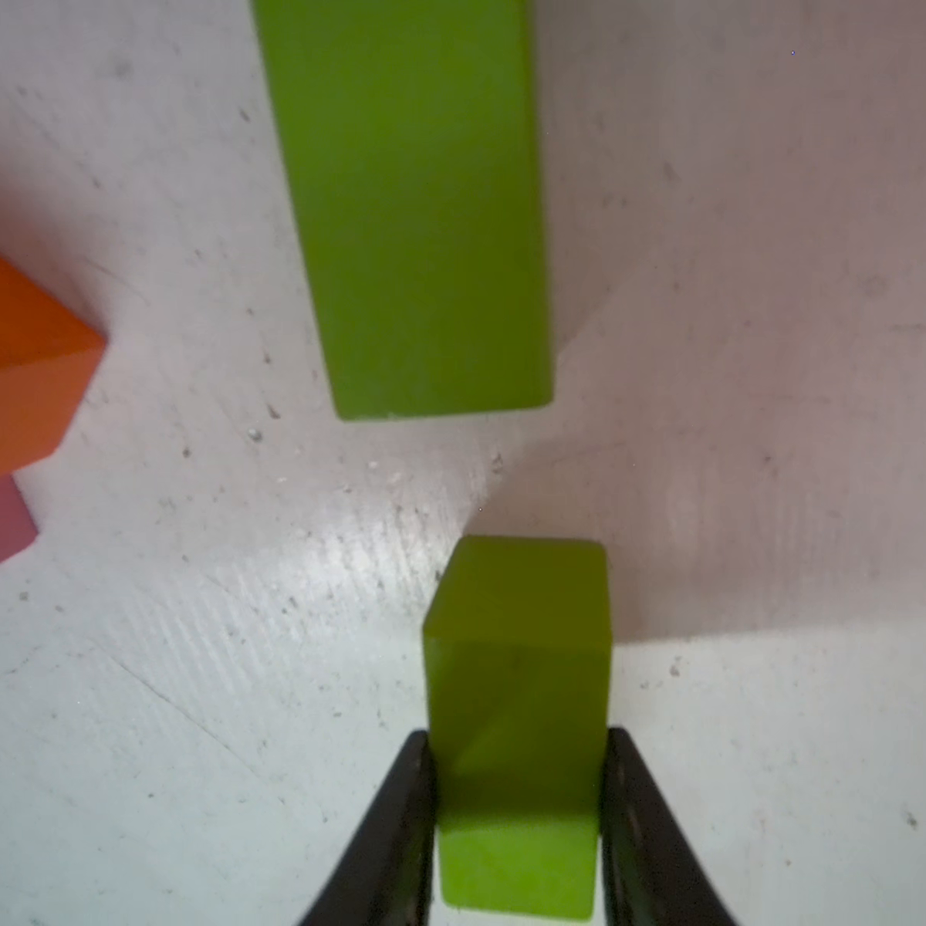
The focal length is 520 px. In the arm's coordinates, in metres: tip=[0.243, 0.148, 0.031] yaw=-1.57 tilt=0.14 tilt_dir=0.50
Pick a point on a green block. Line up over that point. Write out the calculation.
Green block: at (400, 85)
Spot straight below the gripper: (530, 758)
Offset right in the picture ≈ -0.014 m
Offset up in the picture ≈ 0.097 m
Picture right, in the arm's axes = (cos(yaw), sin(yaw)) = (cos(-1.57), sin(-1.57)) = (0.001, -1.000)
Picture up, in the arm's axes = (-sin(yaw), cos(yaw)) = (1.000, 0.001)
Move = offset right × picture right + offset up × picture up = -0.014 × (0.001, -1.000) + 0.097 × (1.000, 0.001) = (0.097, 0.014) m
Target = tip + move = (0.243, 0.148) + (0.097, 0.014) = (0.340, 0.162) m
Distance to move = √(0.097² + 0.014²) = 0.098 m
Lined up already (within 0.02 m)? 0.098 ≥ 0.02, so no
